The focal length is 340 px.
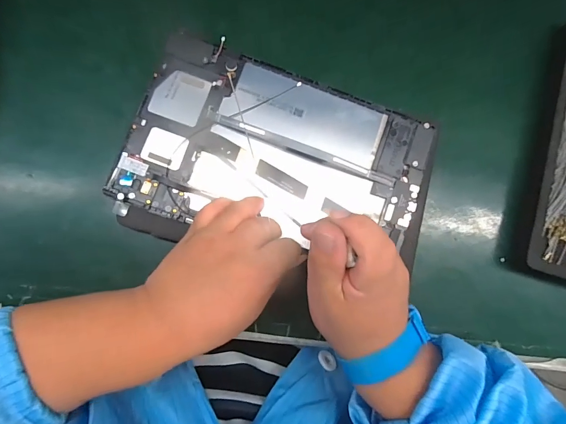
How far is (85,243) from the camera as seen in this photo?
29.0 cm

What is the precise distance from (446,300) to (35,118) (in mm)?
392

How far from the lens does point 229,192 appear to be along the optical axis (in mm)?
280

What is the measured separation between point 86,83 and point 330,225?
0.253 m

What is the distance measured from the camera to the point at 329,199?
286 mm

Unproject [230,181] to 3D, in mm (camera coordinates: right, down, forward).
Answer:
(-43, -25, 282)

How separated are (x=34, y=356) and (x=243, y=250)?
129mm

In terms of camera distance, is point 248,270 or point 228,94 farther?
point 228,94

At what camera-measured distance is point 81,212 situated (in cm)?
29.3

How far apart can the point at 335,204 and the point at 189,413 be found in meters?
0.188

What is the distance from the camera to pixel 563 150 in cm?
31.7

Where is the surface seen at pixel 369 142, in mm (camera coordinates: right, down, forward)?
(73, -59, 293)

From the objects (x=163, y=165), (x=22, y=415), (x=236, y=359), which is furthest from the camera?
(x=236, y=359)

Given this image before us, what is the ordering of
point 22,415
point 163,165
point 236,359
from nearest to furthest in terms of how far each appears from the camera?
point 22,415 < point 163,165 < point 236,359

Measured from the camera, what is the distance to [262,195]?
0.282 metres

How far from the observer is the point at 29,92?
0.285 meters

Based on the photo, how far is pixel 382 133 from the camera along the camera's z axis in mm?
294

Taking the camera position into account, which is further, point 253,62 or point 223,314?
point 253,62

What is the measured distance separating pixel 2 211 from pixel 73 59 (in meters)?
0.142

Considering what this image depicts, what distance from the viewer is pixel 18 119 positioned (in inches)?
11.09

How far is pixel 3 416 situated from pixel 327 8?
0.381m

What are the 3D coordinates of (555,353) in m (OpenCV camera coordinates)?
(0.250, 0.130, 0.316)

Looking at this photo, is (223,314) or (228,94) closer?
(223,314)
